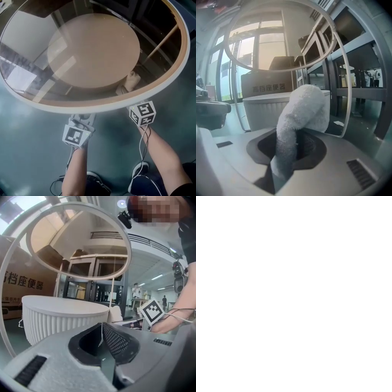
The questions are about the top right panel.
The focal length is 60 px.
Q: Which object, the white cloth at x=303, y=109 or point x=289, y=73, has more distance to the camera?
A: point x=289, y=73
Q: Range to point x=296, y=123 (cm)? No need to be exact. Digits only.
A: 7
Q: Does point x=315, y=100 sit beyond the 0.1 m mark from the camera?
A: no
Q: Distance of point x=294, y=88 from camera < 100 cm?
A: yes
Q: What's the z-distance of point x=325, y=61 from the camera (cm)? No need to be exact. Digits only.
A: 39
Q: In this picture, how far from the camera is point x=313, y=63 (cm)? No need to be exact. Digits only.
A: 47
